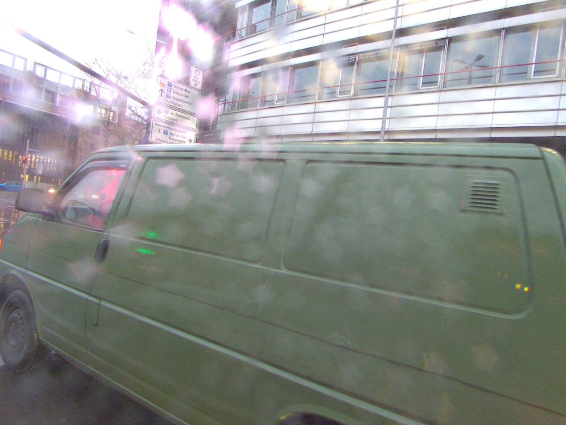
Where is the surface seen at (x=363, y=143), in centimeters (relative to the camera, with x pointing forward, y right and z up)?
(163, 38, 31)

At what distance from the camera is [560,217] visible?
1.10m

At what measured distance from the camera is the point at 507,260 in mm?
1094

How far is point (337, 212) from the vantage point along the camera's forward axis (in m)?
1.44

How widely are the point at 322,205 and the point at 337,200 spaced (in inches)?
7.2

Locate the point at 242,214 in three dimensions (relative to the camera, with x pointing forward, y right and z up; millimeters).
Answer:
(1657, -190, -10)

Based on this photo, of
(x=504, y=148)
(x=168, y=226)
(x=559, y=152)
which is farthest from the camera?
(x=168, y=226)

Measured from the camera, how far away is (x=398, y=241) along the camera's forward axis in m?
1.40

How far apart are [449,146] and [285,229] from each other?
759mm

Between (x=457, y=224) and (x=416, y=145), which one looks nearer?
(x=457, y=224)

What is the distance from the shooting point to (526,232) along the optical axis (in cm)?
112

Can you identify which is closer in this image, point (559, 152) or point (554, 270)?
point (554, 270)

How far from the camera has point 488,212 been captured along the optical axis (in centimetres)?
128

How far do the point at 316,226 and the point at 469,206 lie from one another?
1.93ft

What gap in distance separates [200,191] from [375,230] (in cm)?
109

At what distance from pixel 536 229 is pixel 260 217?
1171 mm

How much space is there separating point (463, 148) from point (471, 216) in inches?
12.4

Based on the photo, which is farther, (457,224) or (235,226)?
(235,226)

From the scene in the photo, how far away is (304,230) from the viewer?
148 centimetres

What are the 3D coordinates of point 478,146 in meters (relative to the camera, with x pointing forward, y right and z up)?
(1.35, 0.77, 0.25)

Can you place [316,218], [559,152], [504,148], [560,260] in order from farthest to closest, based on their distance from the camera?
[316,218] > [504,148] > [559,152] > [560,260]

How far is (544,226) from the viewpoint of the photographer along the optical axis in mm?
1084

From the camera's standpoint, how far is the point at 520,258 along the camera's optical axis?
110 centimetres
